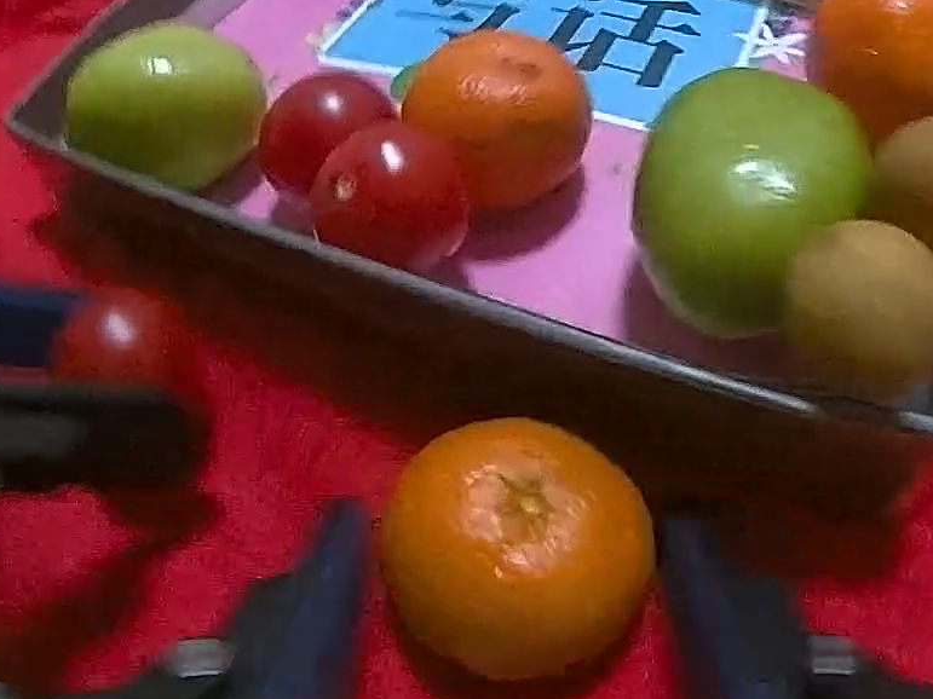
(1) To approach the small tan round fruit at (865, 312) from the side facing the orange at (516, 542), do I come in from the right or left, in the camera view?
Solution: Left
(2) If the small tan round fruit at (865, 312) were pushed directly away from the centre of the photo, which way would it move in the image, right or left?
Solution: Right
(3) Would the small tan round fruit at (865, 312) slide through a gap that the orange at (516, 542) only barely fits through?
Solution: Yes
(4) If one were laid flat on top of the other, which could end up completely hidden from above, the orange at (516, 542) or the small tan round fruit at (865, 312)?
Solution: The small tan round fruit
